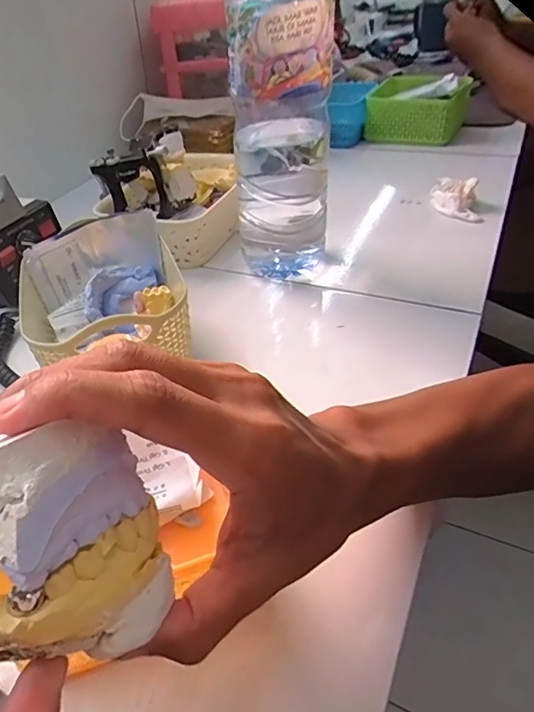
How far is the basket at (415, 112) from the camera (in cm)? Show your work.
Endpoints: (366, 108), (467, 112)
Actual size ≈ 15.7 cm
Size in pixels = sqrt((467 - 366)^2 + (112 - 108)^2) = 101 px
Focal length ≈ 500 px
Distance from the camera = focal length * actual size / size in pixels = 500 * 15.7 / 101 = 77.7 cm
